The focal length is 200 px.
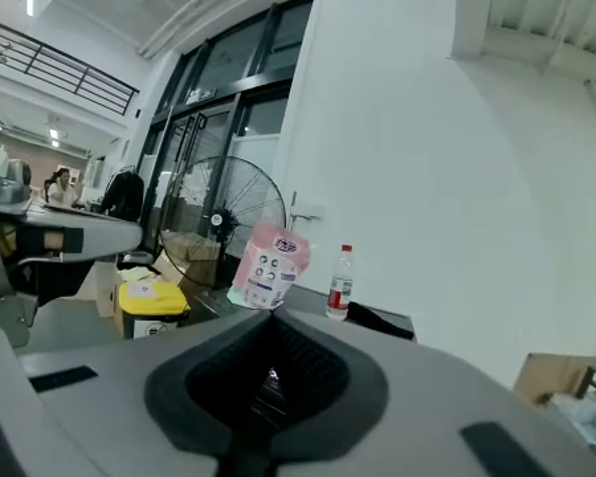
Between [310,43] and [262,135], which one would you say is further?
[262,135]

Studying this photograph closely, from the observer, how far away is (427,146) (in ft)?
3.018

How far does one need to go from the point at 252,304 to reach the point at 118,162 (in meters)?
4.504

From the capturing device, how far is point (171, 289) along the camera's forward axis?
3.517ft

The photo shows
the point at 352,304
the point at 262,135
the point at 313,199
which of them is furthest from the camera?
the point at 262,135

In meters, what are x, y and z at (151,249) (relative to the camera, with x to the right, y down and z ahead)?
(-2.053, 0.203, 2.412)

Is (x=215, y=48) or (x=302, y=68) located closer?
(x=302, y=68)

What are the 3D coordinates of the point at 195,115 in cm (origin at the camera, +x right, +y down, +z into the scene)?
(-140.3, -168.7, 224.1)

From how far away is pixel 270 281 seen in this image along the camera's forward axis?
0.543 meters

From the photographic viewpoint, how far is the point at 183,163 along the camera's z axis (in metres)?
2.241

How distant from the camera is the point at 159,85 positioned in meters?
2.797

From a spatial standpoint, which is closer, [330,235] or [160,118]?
[330,235]

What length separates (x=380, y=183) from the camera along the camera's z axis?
40.35 inches

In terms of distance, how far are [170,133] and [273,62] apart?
196.9 cm

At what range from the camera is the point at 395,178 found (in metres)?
0.992

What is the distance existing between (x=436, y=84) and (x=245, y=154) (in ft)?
5.592

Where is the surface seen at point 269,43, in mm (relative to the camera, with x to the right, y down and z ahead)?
(-323, -2653, 1979)

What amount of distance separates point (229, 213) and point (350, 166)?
76.0 cm

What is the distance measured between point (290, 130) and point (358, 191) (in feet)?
2.144

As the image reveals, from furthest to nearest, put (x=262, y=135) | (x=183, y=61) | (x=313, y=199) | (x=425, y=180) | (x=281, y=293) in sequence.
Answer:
(x=183, y=61), (x=262, y=135), (x=313, y=199), (x=425, y=180), (x=281, y=293)

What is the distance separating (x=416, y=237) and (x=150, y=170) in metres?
3.711

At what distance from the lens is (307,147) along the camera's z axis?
1215mm

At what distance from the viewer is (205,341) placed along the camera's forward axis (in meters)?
0.076
